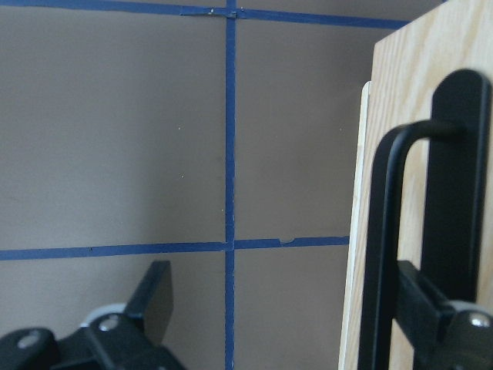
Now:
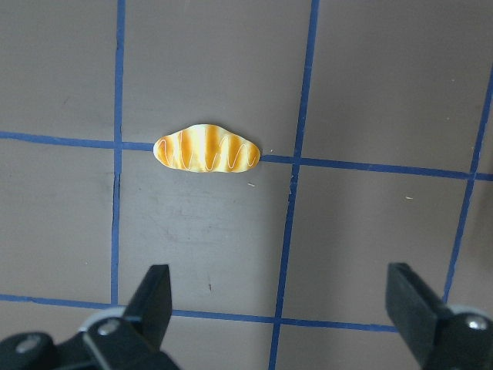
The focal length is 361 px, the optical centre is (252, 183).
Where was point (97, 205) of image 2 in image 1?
out of view
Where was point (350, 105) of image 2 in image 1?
[44, 172]
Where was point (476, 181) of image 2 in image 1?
[236, 251]
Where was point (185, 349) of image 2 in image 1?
out of view
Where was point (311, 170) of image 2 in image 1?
[5, 266]
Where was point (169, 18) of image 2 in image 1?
out of view
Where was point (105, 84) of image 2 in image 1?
out of view
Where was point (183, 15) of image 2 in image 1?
out of view
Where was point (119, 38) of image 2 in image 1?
out of view
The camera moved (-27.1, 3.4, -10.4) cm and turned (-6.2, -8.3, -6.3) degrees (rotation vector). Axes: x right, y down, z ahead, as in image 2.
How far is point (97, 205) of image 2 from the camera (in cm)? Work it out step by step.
Match in image 1: out of view, so can't triangulate
Depth ≈ 49.8 cm
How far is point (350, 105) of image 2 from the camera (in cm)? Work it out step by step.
Match in image 1: (44, 172)
Lens distortion: small
Without the rotation = (44, 172) rotated by (6.2, 8.3, 6.3) degrees = (111, 116)
Disparity in x = 111 − 350 = -239 px
Pixels from centre = 111 − 252 = -141 px
Depth = (focal length × move right − pixels from centre × move ahead) / disparity = (361 × (-27.1) − (-141) × (-10.4)) / (-239) = (-9783.1 − 1466.4) / (-239) = -11249.5 / (-239) = 47.1 cm
